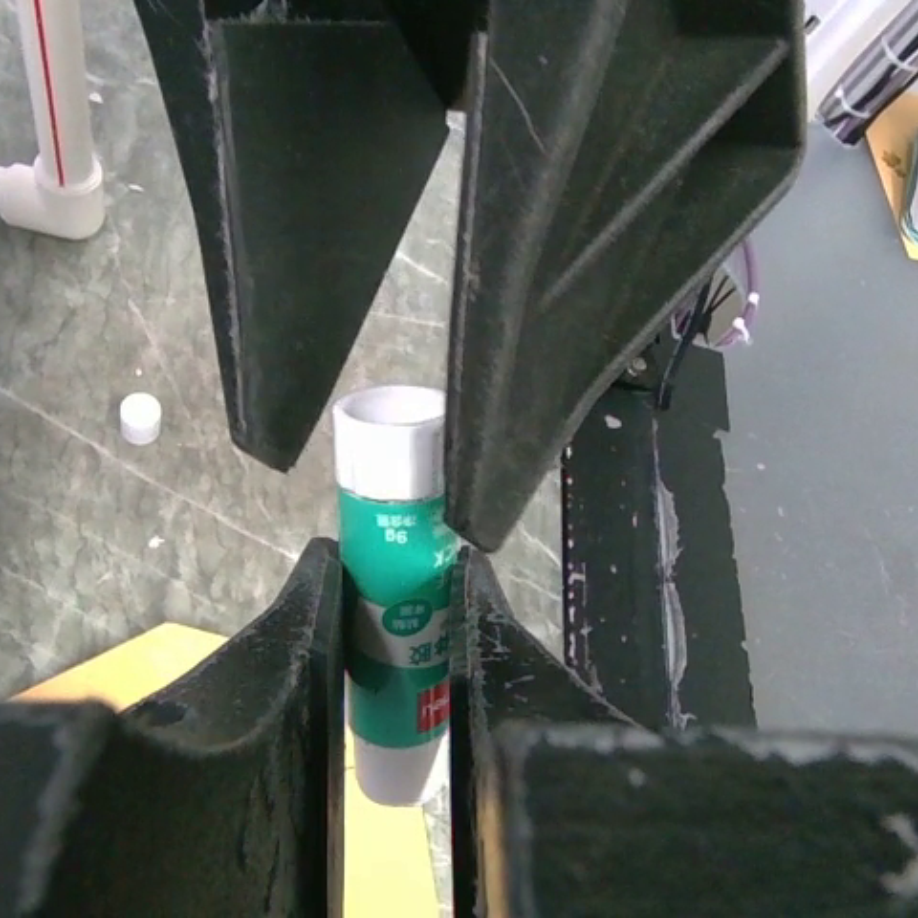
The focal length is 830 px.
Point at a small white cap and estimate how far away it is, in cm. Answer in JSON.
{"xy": [389, 415], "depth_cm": 12.2}
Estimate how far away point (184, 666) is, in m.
0.370
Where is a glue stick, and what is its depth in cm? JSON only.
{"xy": [398, 546], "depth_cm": 12.3}
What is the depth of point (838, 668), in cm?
51.1
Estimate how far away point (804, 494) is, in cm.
56.2
